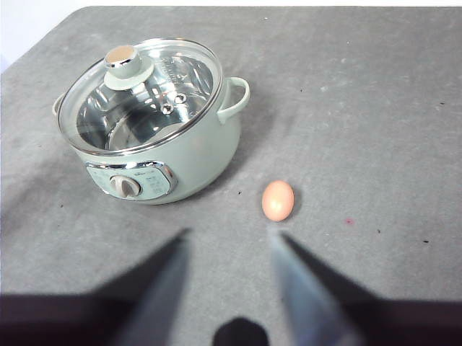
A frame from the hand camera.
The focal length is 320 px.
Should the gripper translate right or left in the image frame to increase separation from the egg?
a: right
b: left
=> b: left
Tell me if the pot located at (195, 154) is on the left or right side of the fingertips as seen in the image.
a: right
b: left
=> b: left
